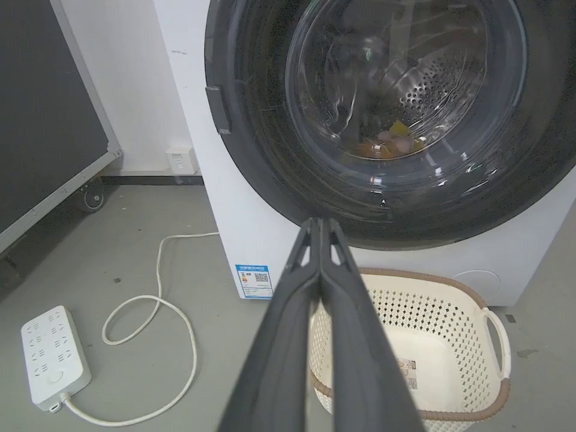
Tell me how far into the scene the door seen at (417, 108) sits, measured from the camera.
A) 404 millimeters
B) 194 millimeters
A) 404 millimeters
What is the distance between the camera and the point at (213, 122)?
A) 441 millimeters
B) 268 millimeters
A) 441 millimeters
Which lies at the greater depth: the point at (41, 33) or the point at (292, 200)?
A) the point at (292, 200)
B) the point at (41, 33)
B) the point at (41, 33)
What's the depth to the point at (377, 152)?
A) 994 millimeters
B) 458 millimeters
B) 458 millimeters
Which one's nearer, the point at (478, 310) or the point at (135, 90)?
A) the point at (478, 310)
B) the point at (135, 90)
A) the point at (478, 310)
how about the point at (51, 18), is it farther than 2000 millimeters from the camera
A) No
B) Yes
A) No
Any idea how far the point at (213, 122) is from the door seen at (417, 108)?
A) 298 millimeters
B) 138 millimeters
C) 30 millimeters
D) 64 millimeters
A) 298 millimeters
